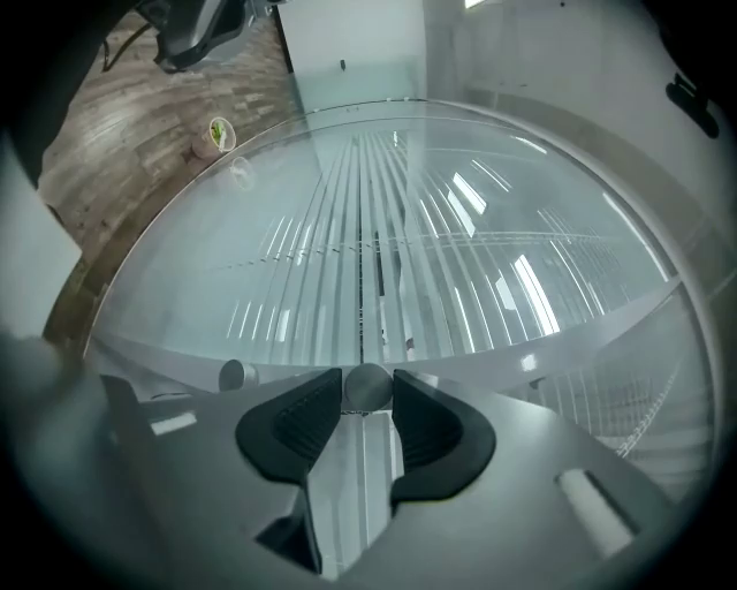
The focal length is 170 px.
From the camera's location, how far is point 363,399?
0.318 ft

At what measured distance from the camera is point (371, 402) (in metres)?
0.096

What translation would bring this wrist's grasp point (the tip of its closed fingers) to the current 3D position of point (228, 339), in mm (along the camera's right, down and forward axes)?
(-166, 7, 70)

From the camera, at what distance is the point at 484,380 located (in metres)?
0.112

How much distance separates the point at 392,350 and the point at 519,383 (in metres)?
0.114

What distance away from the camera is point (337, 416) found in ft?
0.308

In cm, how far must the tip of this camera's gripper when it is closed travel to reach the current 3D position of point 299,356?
8.5

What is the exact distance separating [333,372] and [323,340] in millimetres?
80

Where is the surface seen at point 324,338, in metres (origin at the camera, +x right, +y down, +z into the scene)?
(-0.046, 0.048, 0.172)

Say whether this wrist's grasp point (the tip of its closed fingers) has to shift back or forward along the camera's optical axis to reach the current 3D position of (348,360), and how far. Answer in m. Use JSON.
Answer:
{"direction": "forward", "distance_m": 0.050}

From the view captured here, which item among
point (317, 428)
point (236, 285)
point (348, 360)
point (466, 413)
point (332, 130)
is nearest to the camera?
point (466, 413)

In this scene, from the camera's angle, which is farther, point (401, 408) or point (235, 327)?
point (235, 327)

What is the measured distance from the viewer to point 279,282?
8.58 inches

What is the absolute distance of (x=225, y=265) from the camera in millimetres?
248

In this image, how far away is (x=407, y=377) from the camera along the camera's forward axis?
0.086 metres

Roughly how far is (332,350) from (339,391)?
7.0 centimetres

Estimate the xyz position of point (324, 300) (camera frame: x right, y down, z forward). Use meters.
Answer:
(-0.052, 0.010, 0.198)

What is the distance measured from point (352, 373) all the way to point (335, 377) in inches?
0.51

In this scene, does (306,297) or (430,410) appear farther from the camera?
(306,297)

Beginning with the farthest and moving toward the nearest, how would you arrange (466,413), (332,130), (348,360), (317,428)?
(332,130) → (348,360) → (317,428) → (466,413)

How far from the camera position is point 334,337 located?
0.172 metres

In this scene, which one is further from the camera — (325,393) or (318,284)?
(318,284)

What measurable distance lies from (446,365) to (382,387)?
5.6 cm

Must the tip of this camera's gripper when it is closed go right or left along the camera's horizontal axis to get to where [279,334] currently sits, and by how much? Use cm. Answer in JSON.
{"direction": "left", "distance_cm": 9.3}

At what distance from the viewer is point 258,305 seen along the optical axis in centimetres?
20.2

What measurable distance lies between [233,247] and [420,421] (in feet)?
1.226

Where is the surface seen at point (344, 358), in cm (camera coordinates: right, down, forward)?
(-2.3, 6.4, 15.7)
